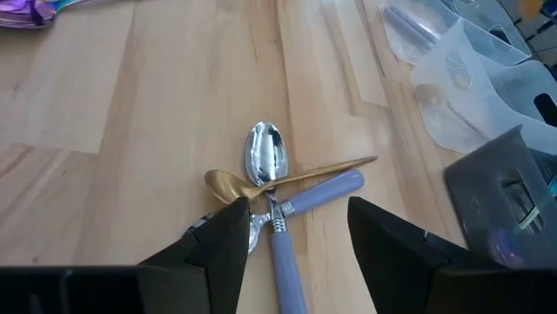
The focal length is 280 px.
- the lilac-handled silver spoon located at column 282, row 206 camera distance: 200 mm
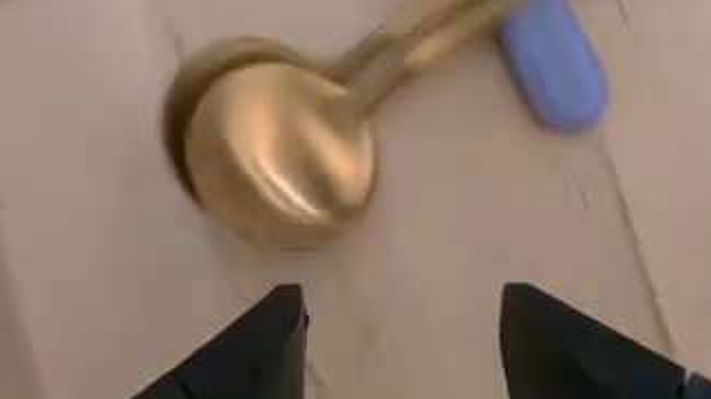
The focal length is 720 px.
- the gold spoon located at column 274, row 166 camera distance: 135 mm
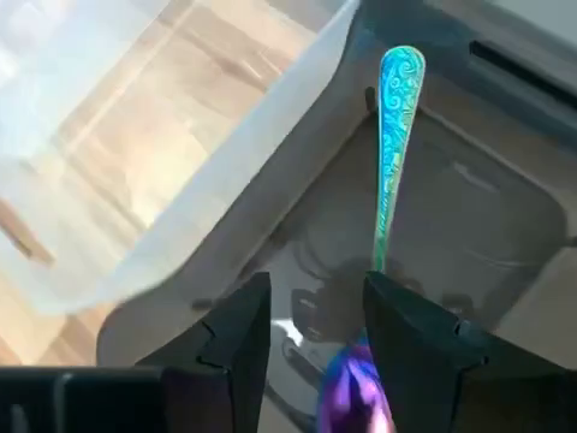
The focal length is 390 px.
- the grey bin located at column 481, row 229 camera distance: 205 mm
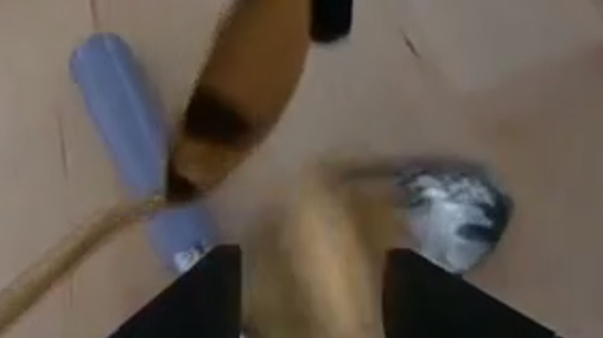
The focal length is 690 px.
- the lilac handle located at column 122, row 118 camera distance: 184 mm
